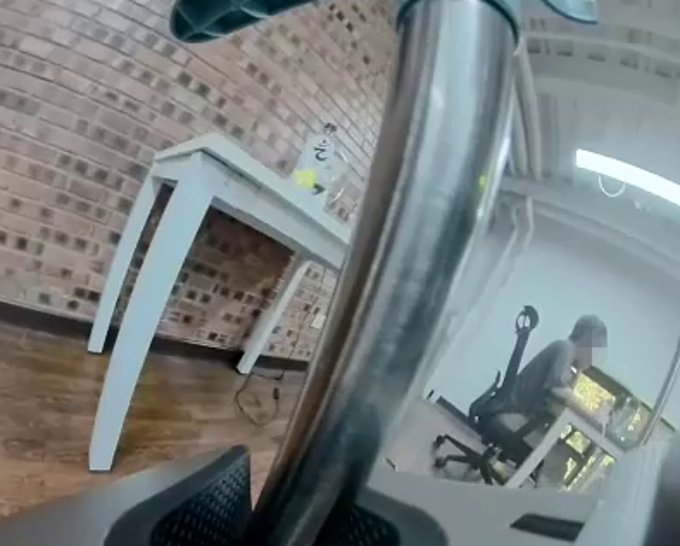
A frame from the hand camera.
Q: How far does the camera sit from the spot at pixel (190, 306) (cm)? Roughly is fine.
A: 98 cm
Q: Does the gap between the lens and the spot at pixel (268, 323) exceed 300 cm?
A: no
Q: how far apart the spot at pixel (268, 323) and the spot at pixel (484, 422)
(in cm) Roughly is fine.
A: 159 cm
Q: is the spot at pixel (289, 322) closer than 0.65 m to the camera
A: no
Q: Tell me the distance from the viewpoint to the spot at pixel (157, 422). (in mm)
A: 592 mm
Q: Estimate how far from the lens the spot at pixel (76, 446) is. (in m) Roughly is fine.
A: 0.33 m
